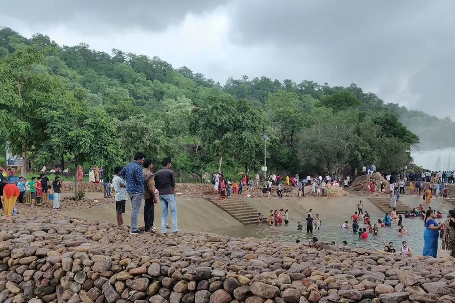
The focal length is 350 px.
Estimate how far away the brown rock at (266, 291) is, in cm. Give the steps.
Opposite edges: (250, 285), (279, 294)
True size: about 35.1 cm
Size in the image = sqrt((279 - 250)^2 + (294 - 285)^2) = 30 px
Depth = focal length * true size / size in the image = 350 * 35.1 / 30 = 409.5 cm
